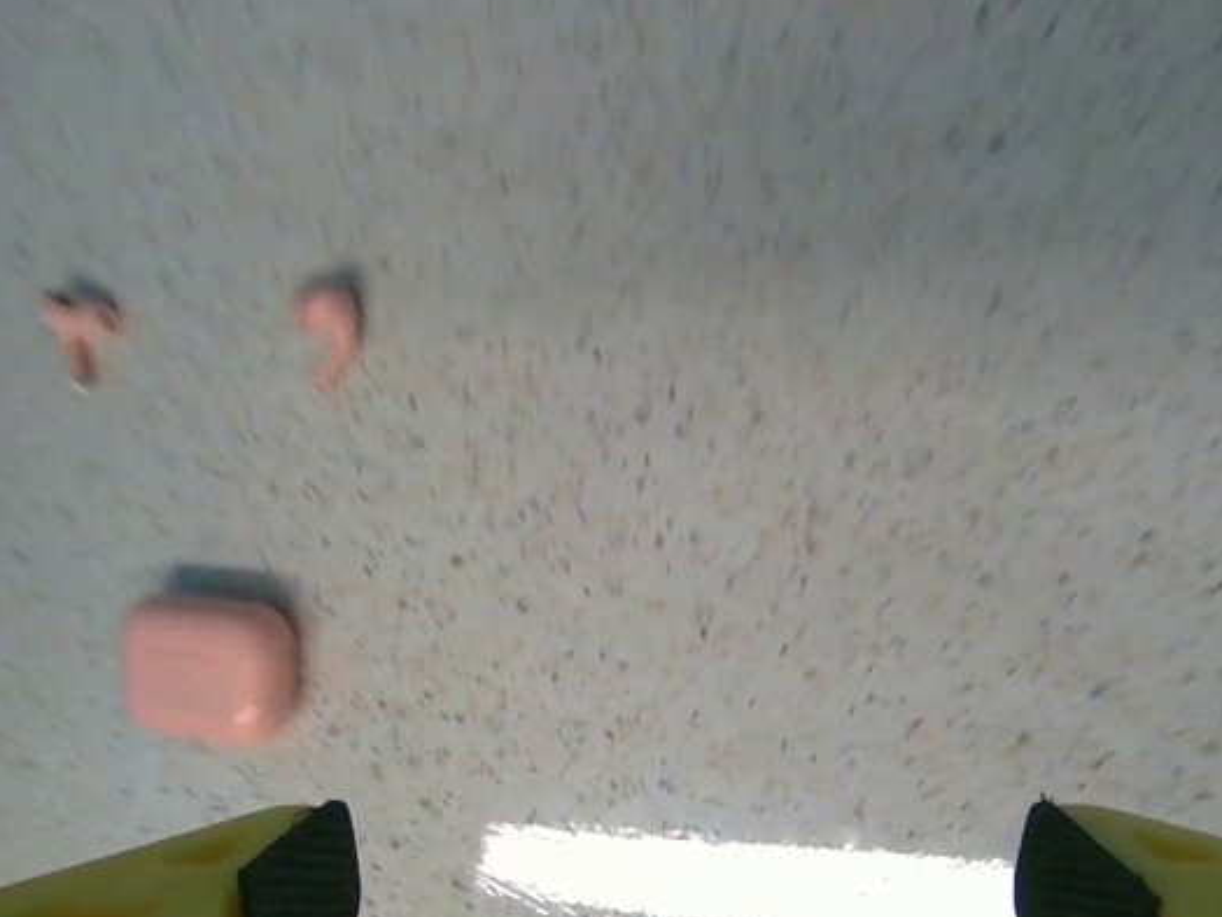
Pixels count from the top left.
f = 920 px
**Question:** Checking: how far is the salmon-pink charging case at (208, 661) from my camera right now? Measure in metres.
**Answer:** 0.272 metres

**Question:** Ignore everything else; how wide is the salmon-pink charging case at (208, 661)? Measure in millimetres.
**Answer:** 55 millimetres

